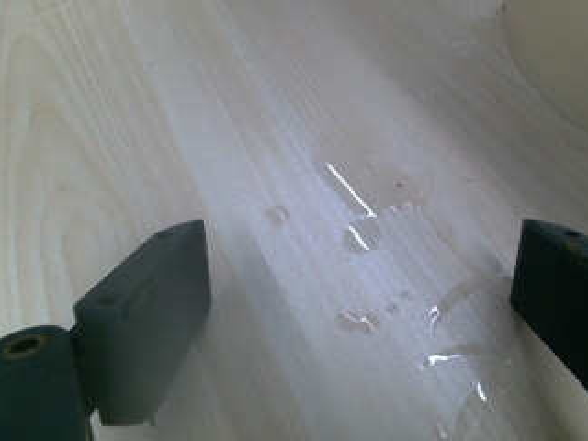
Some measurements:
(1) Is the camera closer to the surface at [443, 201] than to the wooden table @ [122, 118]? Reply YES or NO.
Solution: YES
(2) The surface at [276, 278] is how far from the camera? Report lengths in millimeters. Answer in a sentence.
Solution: The camera sees the surface at [276, 278] at a depth of 107 millimeters.
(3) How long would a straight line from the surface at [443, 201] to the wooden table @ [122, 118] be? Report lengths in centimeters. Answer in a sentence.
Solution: The actual distance between the surface at [443, 201] and the wooden table @ [122, 118] is close to 11 centimeters.
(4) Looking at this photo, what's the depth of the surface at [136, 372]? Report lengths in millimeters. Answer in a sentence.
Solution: Looking through the camera, the surface at [136, 372] is about 64 millimeters away.
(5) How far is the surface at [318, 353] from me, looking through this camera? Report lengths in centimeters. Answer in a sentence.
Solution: Along the camera's viewing axis, the surface at [318, 353] is 10 centimeters out.
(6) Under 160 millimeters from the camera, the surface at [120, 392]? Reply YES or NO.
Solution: YES
